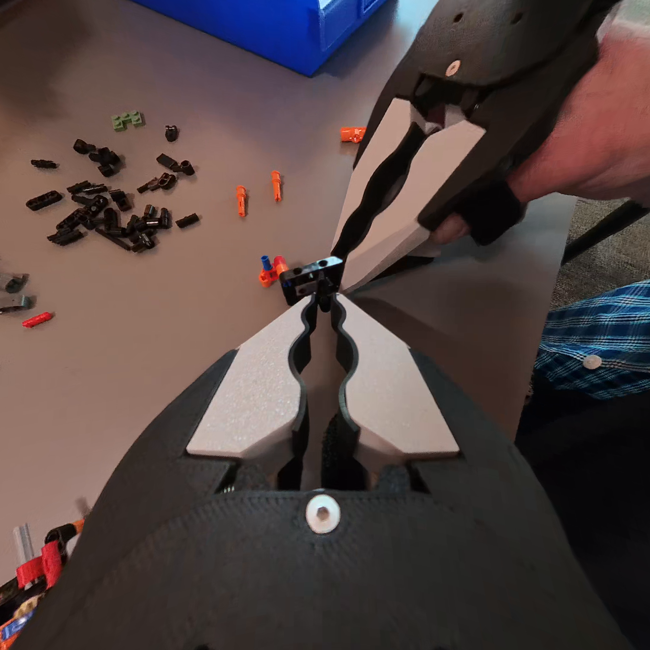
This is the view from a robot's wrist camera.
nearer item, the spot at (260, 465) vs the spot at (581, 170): the spot at (260, 465)
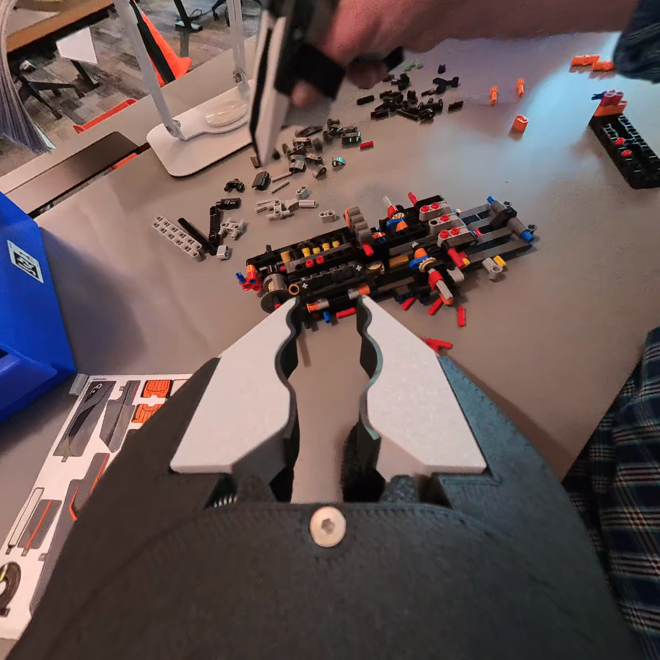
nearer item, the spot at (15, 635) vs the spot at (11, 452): the spot at (15, 635)
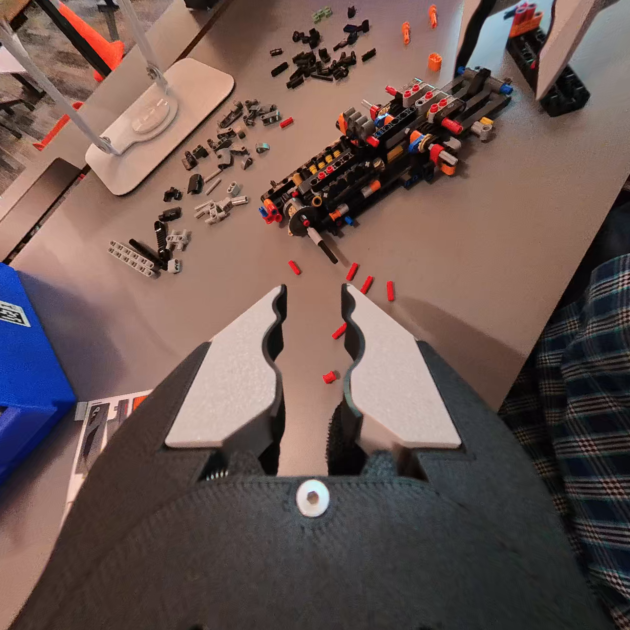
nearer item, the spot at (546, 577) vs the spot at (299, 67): the spot at (546, 577)
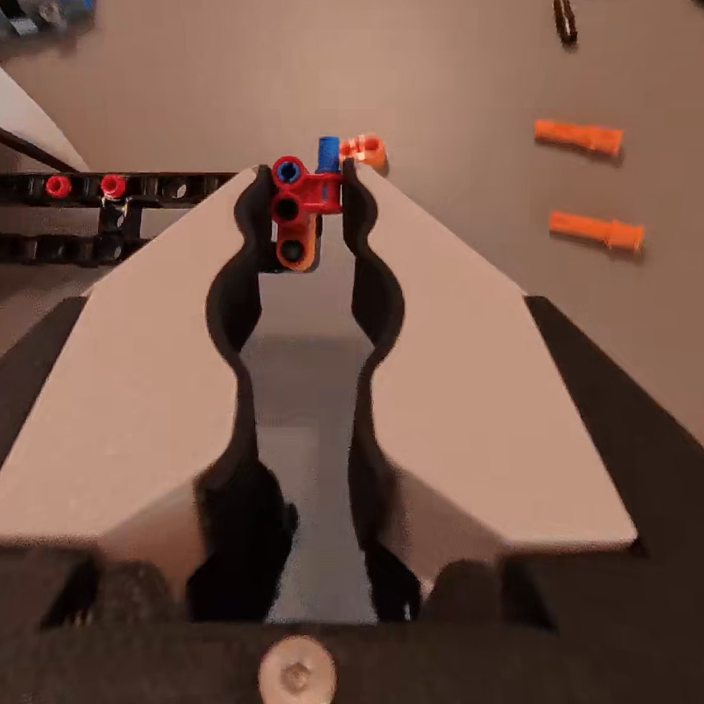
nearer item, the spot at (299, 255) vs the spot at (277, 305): the spot at (299, 255)
